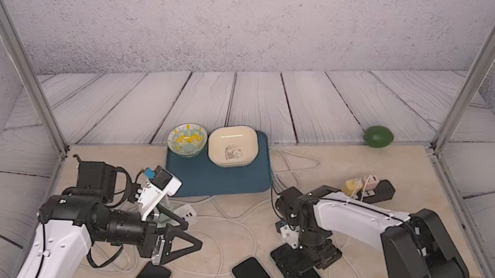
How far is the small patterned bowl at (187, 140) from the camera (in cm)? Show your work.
Actual size ≈ 12.0 cm
Endpoints: (167, 140), (207, 140)
Size in the image = 207 - 167 = 40 px
Focal length ≈ 400 px
Depth = focal length * actual size / size in the image = 400 * 12.0 / 40 = 120.0 cm
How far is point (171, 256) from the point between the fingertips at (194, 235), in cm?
8.3
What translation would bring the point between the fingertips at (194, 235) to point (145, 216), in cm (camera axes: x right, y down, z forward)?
-7.8, -4.1, -5.7
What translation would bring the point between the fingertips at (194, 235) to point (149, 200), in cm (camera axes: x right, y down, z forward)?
-7.1, -6.6, -5.4
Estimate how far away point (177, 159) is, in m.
1.172
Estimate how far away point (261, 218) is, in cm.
105.6
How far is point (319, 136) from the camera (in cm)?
125.3
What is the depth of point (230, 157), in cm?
117.2
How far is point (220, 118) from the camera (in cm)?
119.8
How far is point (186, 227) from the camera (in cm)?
77.1
